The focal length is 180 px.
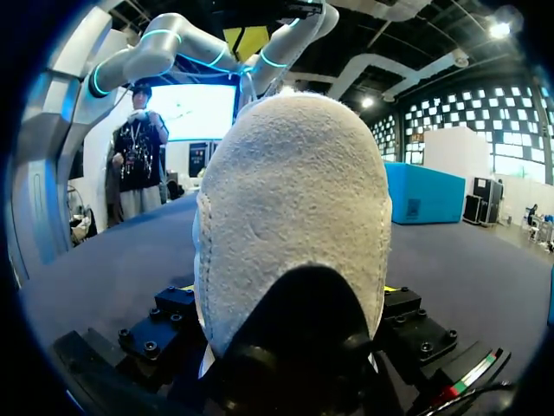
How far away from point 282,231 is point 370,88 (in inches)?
273.65

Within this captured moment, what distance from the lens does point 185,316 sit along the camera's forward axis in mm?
58

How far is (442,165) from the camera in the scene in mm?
3818

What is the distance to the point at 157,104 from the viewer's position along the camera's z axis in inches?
53.42

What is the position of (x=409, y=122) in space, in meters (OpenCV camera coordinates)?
(4.264, -3.191, 4.813)

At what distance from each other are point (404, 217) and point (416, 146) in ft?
20.885

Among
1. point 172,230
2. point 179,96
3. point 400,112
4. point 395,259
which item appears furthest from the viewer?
point 400,112

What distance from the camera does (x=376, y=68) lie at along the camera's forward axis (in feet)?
11.894

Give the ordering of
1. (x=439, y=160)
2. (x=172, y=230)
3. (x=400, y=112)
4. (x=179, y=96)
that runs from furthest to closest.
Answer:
(x=400, y=112) > (x=439, y=160) > (x=179, y=96) > (x=172, y=230)

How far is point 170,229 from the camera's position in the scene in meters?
0.282

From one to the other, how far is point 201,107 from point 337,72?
4.902 m

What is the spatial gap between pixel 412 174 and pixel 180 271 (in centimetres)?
45.9

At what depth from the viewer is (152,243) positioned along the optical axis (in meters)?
0.217

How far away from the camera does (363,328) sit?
46 mm

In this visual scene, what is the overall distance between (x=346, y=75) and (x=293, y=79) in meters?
1.728

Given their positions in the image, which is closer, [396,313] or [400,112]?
[396,313]

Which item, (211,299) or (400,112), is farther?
(400,112)

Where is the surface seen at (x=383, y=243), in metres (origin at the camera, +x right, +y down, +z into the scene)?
(0.032, 0.010, 0.056)

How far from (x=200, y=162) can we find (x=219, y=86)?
328.0 cm

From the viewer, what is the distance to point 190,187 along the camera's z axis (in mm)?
3988

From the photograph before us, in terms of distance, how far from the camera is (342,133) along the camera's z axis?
0.054 meters

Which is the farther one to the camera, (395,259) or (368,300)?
(395,259)

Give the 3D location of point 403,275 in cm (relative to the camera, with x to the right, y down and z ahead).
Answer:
(13.0, 7.0, 16.9)
